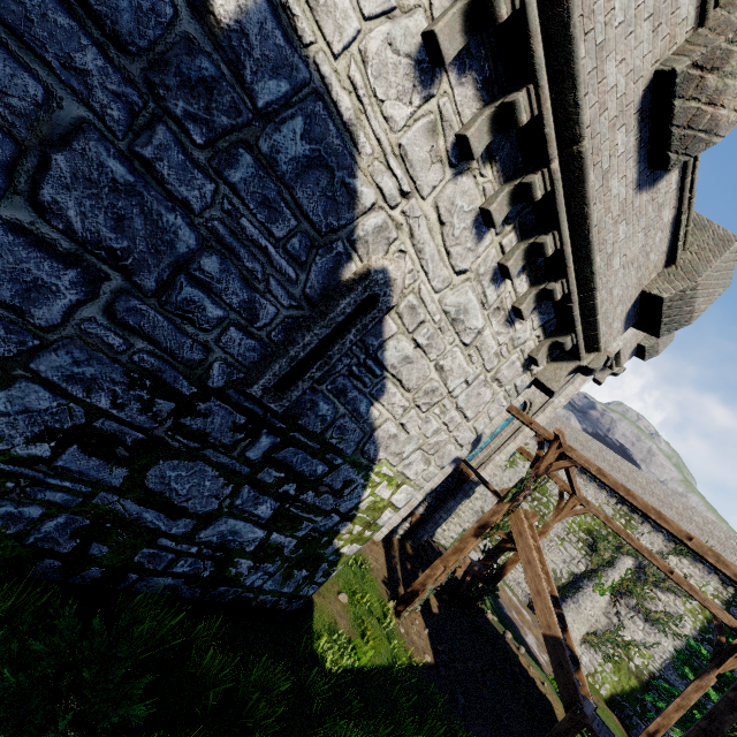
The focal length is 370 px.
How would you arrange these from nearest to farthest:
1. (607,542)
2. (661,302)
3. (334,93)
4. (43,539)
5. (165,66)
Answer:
1. (165,66)
2. (334,93)
3. (43,539)
4. (661,302)
5. (607,542)

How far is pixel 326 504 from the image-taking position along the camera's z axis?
21.4ft

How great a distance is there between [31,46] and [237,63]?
1339mm

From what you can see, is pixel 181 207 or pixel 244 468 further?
pixel 244 468

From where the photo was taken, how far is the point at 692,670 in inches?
561

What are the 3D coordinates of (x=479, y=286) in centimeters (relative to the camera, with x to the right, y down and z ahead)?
(172, -127, 569)

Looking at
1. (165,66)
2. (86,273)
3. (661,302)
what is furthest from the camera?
(661,302)

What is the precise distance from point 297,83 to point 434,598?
1694 cm

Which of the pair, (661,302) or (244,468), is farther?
(661,302)

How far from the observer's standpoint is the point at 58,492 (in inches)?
158

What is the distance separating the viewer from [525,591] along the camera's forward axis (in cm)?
3366

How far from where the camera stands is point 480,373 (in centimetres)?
688

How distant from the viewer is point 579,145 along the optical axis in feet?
15.0

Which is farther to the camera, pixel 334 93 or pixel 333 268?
pixel 333 268

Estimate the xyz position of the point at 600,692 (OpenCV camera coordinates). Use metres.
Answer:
(17.66, 24.67, 28.05)

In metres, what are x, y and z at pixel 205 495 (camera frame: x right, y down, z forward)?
(-2.24, 1.75, 5.06)

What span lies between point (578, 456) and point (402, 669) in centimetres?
803

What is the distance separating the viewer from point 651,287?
24.1ft

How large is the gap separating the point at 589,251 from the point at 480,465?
13.6 m

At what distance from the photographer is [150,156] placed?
3.01 meters

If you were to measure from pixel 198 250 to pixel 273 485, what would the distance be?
359 centimetres

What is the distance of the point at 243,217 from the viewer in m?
3.58

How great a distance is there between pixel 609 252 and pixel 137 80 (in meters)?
6.64
